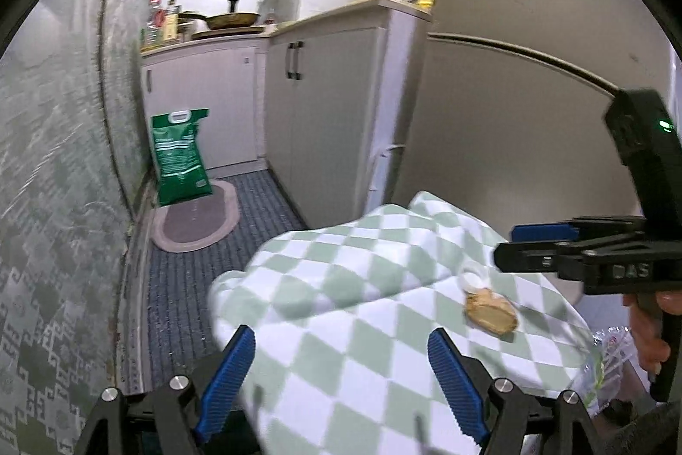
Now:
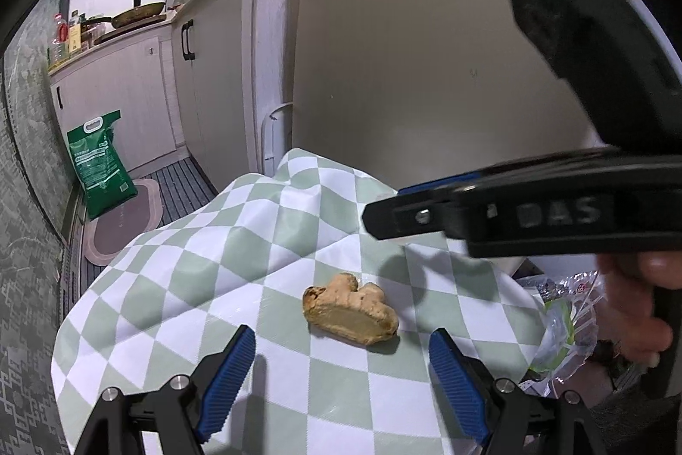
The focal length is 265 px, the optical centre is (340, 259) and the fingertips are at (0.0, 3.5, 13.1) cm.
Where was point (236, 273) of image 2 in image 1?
[418, 278]
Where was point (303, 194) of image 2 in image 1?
[452, 231]
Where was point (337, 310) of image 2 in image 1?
[489, 309]
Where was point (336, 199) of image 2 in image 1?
[471, 238]
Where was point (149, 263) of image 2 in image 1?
[340, 257]
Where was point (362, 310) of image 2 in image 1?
[505, 310]
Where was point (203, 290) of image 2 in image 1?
[394, 286]
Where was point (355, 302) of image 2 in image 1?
[501, 305]
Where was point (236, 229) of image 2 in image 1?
[413, 246]
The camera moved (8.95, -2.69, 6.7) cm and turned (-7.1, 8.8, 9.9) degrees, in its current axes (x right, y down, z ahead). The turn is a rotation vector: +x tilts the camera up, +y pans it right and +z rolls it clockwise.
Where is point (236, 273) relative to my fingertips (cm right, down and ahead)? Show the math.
Same point in image 1: (418, 278)
Lens distortion: small
With the camera's turn undone = (418, 278) rotated by (7.1, -8.8, -9.9) degrees = (375, 235)
Parallax in x = 375 - 236 = 139 px
Pixels from centre = 375 - 340 = 35 px
Depth = (focal length * move right - pixels from centre * move ahead) / parallax = (265 * 8.95 - 35 * 6.7) / 139 = (2371.75 - 234.5) / 139 = 2137.25 / 139 = 15.4 cm
Right of the camera ≈ -6.4 cm
Down from the camera ≈ 0.9 cm
Offset = (right, down, depth) - fingertips = (-6.4, 0.9, 15.4) - (0.0, 3.5, 13.1) = (-6.4, -2.6, 2.3) cm
If I closed now, would that point be between the fingertips? no
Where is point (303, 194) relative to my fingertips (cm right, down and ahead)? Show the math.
Same point in image 1: (452, 231)
Lens distortion: too large to triangulate
Depth ≈ 18.5 cm
Right of the camera = (x - centre x) * depth / focal length = (303 - 340) * 18.5 / 265 = -2.6 cm
Down from the camera = (y - centre y) * depth / focal length = (194 - 259) * 18.5 / 265 = -4.5 cm
Offset = (right, down, depth) - fingertips = (-2.6, -4.5, 18.5) - (0.0, 3.5, 13.1) = (-2.6, -8.0, 5.4) cm
If I closed now, would that point be between the fingertips? no
